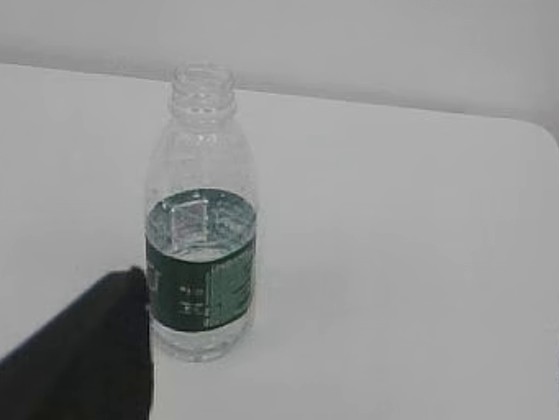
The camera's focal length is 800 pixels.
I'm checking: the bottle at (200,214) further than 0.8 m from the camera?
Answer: No
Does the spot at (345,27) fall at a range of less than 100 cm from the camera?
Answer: Yes
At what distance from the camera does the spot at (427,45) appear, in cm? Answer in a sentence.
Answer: In camera coordinates, the spot at (427,45) has a depth of 65.3 cm.
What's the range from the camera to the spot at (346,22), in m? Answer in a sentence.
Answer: Seen from the camera, the spot at (346,22) lies at a depth of 0.649 m.
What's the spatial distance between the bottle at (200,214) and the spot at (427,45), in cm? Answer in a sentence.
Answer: From the bottle at (200,214) to the spot at (427,45) it is 31.1 cm.
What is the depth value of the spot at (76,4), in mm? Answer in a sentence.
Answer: Along the camera's viewing axis, the spot at (76,4) is 671 mm out.
